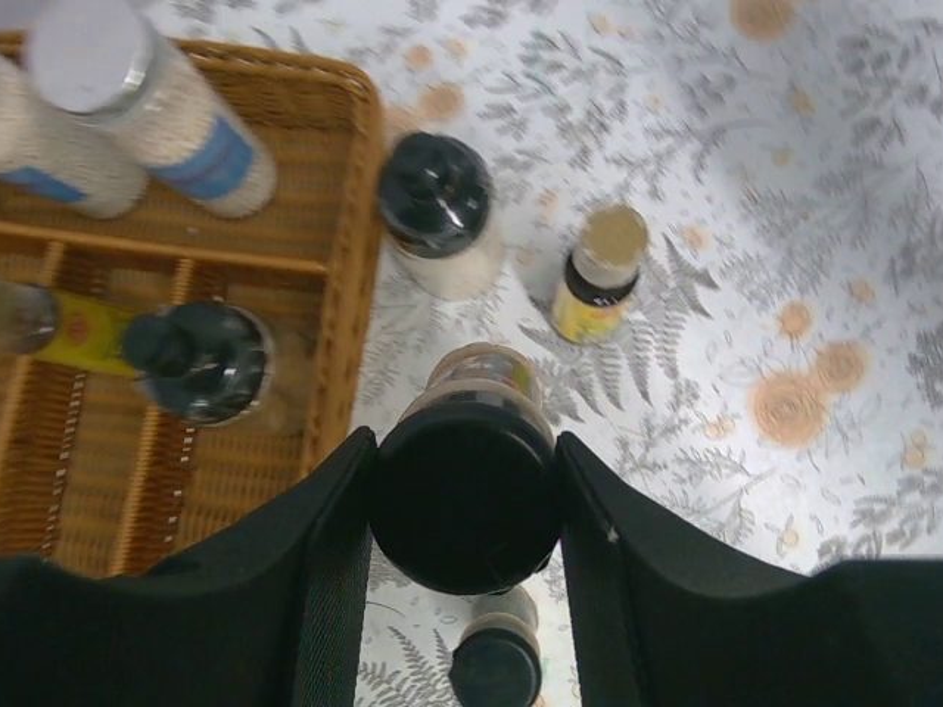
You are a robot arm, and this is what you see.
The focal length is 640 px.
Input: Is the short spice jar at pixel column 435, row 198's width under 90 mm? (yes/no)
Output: yes
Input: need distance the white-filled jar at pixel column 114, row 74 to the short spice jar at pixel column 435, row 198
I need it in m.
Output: approximately 0.150 m
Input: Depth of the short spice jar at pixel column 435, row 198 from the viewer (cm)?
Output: approximately 29.7 cm
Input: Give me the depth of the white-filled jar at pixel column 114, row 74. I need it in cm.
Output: approximately 27.4 cm
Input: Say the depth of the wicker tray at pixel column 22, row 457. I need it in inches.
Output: approximately 14.7 in
